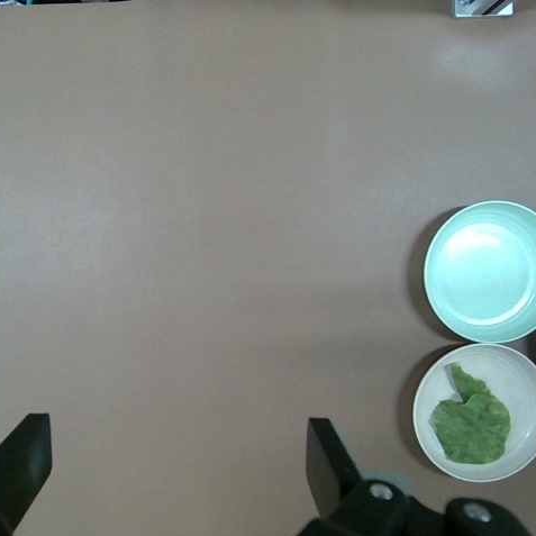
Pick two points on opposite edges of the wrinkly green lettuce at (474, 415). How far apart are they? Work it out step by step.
Physical span ≈ 11.7 cm
Opposite edges: (456, 462), (486, 386)
Span in pixels = √((486 - 456)² + (462 - 386)²) = 82 px
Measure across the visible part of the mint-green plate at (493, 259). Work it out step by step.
Physical span ≈ 19.6 cm
Opposite edges: (493, 201), (493, 342)
Span in pixels = 342 - 201 = 141 px
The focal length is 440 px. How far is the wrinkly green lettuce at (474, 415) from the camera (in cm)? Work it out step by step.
Depth = focal length × physical span / span in pixels = 440 × 11.7 / 82 = 62.8 cm
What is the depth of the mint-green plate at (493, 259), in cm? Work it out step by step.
Depth = focal length × physical span / span in pixels = 440 × 19.6 / 141 = 61.2 cm
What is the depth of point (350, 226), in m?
0.615
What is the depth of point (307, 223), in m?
0.614
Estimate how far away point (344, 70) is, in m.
0.607
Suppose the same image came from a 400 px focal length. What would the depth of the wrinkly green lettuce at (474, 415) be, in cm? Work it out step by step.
Depth = focal length × physical span / span in pixels = 400 × 11.7 / 82 = 57.1 cm
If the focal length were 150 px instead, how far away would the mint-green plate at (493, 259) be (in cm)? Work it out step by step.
Depth = focal length × physical span / span in pixels = 150 × 19.6 / 141 = 20.9 cm
